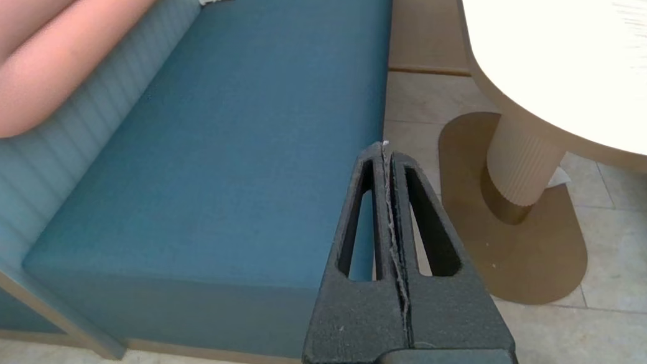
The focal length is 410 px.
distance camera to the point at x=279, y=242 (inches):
21
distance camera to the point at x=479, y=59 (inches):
15
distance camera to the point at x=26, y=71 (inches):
19
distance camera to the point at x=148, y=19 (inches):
32
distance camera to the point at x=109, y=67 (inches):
28
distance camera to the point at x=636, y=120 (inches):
13
